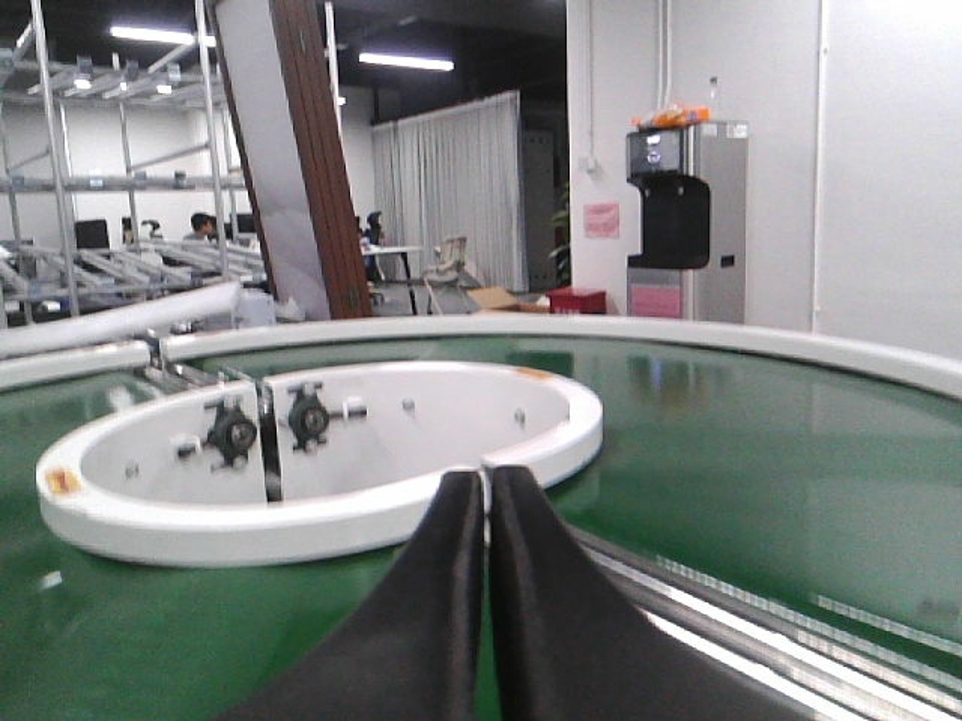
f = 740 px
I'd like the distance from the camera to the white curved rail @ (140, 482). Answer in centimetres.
91.6
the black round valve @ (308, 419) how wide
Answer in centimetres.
5.9
